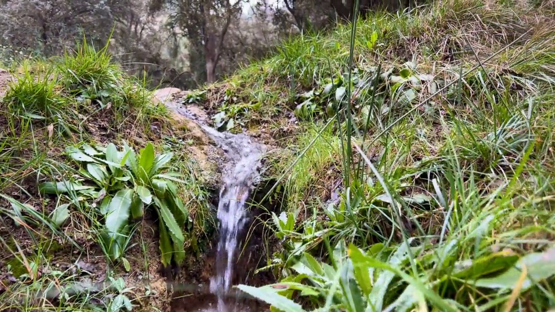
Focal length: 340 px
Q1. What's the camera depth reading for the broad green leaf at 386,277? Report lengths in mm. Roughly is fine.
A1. 526

